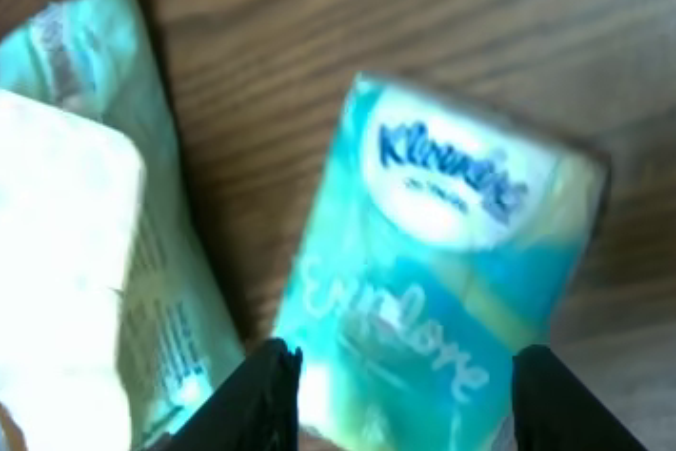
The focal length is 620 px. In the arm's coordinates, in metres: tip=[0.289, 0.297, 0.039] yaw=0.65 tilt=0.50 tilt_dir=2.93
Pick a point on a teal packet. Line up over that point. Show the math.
Teal packet: pixel (456, 204)
Spot straight below the gripper: (457, 333)
Gap right in the image ≈ -0.001 m
Gap up in the image ≈ 0.023 m
Image right, in the arm's axes = (cos(yaw), sin(yaw)) = (cos(0.65), sin(0.65)) = (0.796, 0.605)
Image up, in the arm's axes = (-sin(yaw), cos(yaw)) = (-0.605, 0.796)
Move = gap right × image right + gap up × image up = -0.001 × (0.796, 0.605) + 0.023 × (-0.605, 0.796) = (-0.015, 0.018) m
Target = tip + move = (0.289, 0.297) + (-0.015, 0.018) = (0.274, 0.315) m
Length of the move = √((-0.015)² + 0.018²) = 0.023 m
Already lined up (within 0.02 m)? 0.023 ≥ 0.02, so no
